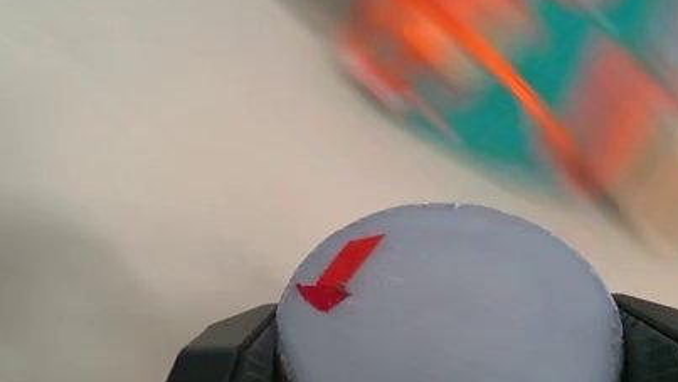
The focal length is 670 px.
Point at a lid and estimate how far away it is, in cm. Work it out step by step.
Location: (450, 347)
Edges: (278, 354), (623, 354)
Apparent size = 623 - 278 = 345 px
Physical size ≈ 4.7 cm
Distance = focal length · physical size / apparent size = 670 · 4.7 / 345 = 9.1 cm
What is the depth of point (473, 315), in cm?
9.4
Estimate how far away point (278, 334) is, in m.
0.093
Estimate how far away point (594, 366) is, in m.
0.088
